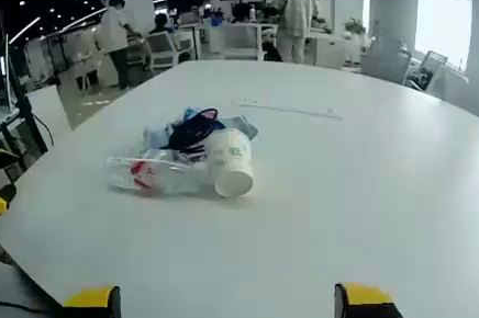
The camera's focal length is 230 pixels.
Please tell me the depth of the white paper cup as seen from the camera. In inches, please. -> 12.6
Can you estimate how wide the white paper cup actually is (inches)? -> 2.2
